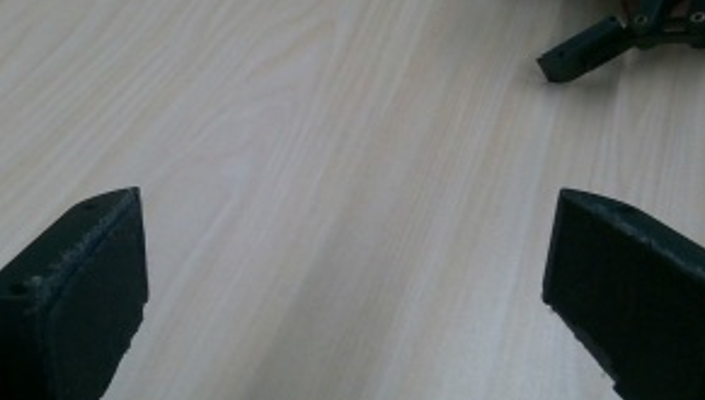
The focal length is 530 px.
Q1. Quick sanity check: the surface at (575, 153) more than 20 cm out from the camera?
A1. yes

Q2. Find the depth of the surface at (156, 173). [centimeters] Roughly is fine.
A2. 22

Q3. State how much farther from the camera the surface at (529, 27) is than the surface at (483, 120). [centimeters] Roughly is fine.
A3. 5

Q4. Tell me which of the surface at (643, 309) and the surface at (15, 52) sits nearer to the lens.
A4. surface at (643, 309)

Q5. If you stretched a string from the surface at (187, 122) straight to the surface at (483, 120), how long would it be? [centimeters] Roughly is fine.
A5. 15

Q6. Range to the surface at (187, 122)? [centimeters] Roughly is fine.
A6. 24

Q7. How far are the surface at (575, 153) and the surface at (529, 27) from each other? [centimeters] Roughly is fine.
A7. 9

